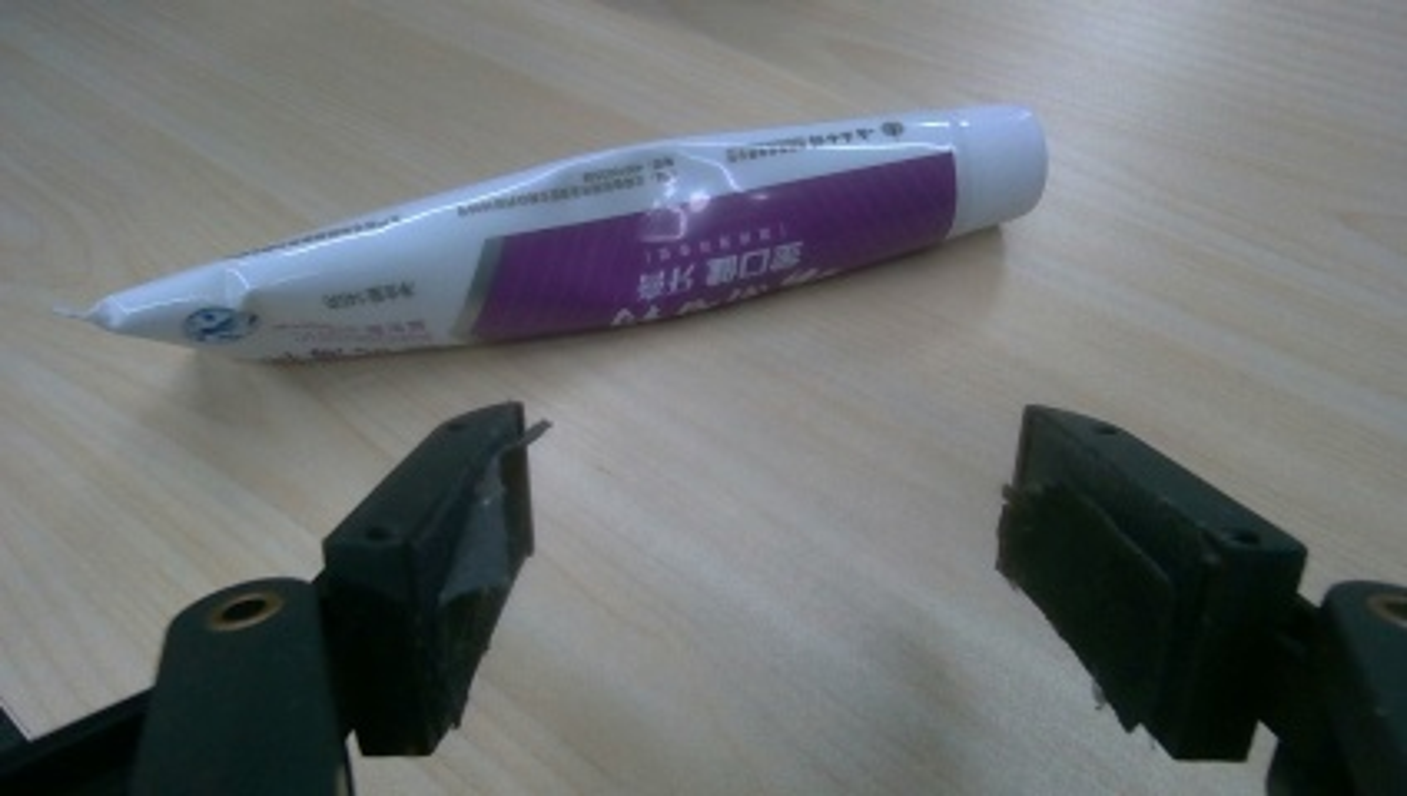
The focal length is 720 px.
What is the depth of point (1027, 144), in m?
0.159
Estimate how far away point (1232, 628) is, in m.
0.064
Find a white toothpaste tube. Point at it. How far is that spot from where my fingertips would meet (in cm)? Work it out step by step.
Where the fingertips would meet: pixel (758, 453), depth ≈ 11.2 cm
White toothpaste tube: pixel (628, 237), depth ≈ 15.1 cm
Ahead = object depth - fingertip depth = 15.1 - 11.2 = 3.9 cm
Right of the fingertips ≈ -2.4 cm
Down from the fingertips ≈ -4.2 cm
Distance = sqrt(ahead^2 + right^2 + down^2) = sqrt(3.9^2 + (-2.4)^2 + (-4.2)^2) = 6.2 cm
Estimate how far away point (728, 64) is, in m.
0.226
